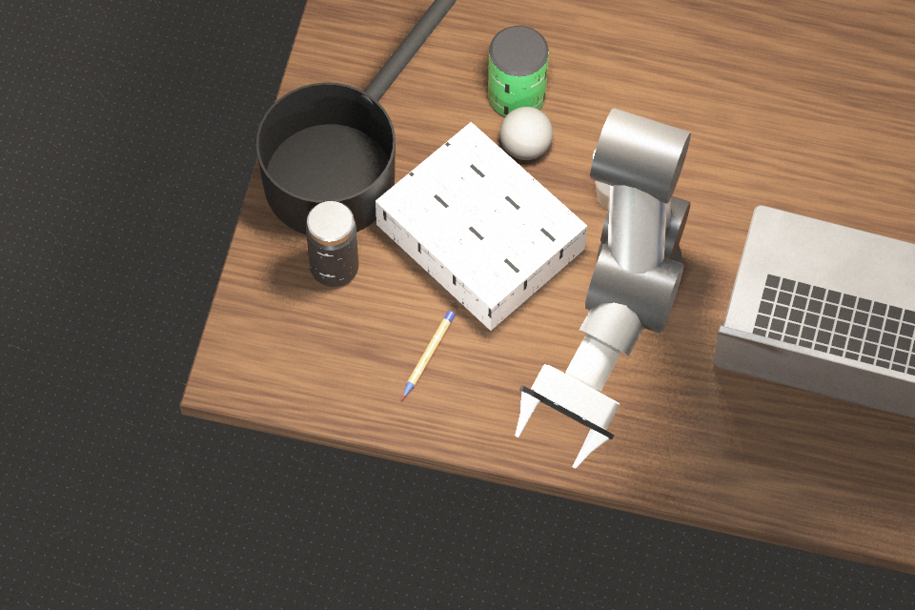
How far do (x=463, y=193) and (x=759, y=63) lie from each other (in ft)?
1.47

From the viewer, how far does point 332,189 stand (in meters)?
3.01

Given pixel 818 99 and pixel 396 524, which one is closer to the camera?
pixel 818 99

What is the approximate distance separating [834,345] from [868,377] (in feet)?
0.64

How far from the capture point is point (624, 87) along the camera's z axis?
3.08 m

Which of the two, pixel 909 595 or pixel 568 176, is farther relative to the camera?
pixel 909 595

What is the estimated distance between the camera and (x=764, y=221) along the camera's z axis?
2982 millimetres

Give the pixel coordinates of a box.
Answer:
(480,225)

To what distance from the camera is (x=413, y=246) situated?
294.0cm

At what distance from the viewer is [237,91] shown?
415.0cm

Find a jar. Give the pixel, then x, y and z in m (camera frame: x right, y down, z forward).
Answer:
[332, 243], at (-0.148, -0.073, 2.850)

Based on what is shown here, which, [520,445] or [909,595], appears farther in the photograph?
[909,595]

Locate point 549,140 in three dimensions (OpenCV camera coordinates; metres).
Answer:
(0.115, -0.205, 2.999)

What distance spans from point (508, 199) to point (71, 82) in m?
1.44

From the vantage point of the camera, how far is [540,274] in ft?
9.58

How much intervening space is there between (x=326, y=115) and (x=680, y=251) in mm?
479

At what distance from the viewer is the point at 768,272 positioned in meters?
2.95

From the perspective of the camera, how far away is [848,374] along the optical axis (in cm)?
272.5

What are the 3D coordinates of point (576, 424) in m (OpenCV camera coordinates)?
(0.142, 0.143, 2.871)
